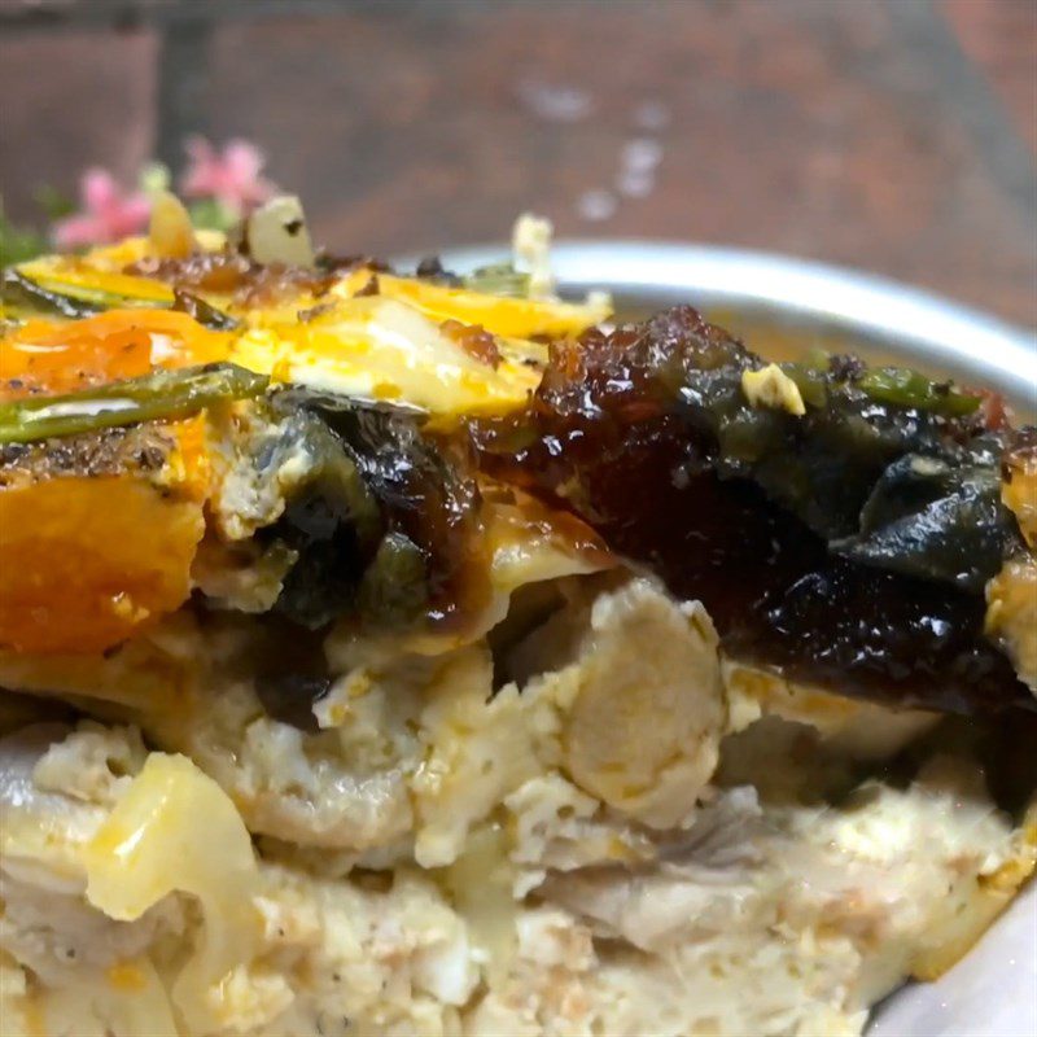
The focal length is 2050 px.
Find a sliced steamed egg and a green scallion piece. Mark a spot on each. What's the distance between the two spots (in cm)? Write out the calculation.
Sliced steamed egg: pixel (393, 361), depth ≈ 19.1 cm
Green scallion piece: pixel (917, 392), depth ≈ 19.0 cm
Gap across the image ≈ 4.9 cm
Depth gap = 19.1 - 19.0 = 0.1 cm
Straight-line distance = sqrt(gap across the image^2 + depth gap^2) = sqrt(4.9^2 + 0.1^2) = 4.9 cm
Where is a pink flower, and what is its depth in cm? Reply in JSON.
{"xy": [103, 213], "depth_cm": 39.2}
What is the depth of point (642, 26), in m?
0.54
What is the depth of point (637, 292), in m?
0.32
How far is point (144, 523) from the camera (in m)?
0.17
